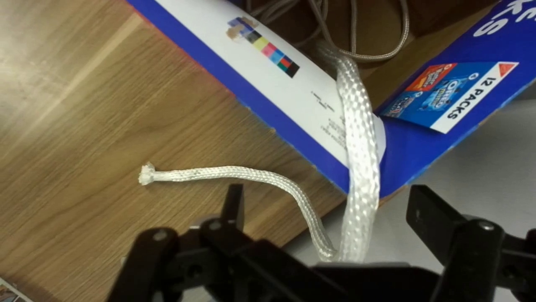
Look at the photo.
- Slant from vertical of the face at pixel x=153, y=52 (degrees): 90 degrees
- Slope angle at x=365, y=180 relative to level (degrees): 22 degrees
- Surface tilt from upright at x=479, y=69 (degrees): 7 degrees
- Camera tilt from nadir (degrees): 14 degrees
